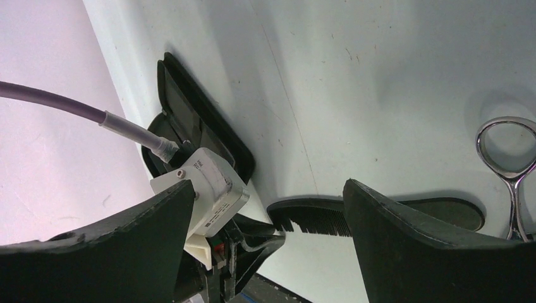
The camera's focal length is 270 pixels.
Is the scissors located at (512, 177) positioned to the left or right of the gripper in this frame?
right
